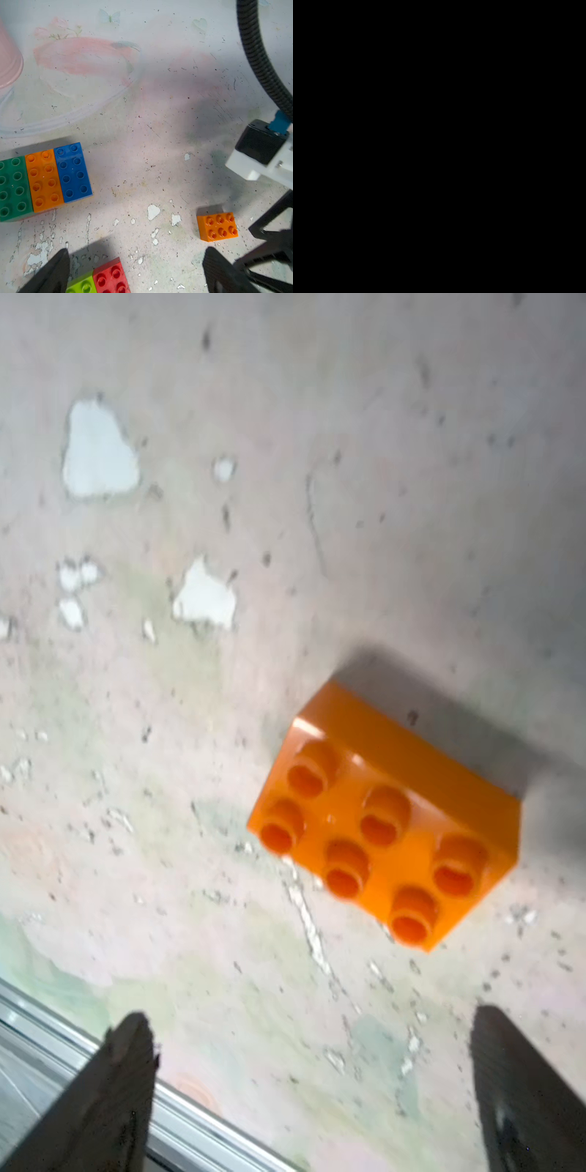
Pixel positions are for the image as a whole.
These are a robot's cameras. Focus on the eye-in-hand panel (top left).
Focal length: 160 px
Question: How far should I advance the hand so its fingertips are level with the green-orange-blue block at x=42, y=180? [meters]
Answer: 0.09

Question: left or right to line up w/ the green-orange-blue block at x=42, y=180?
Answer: left

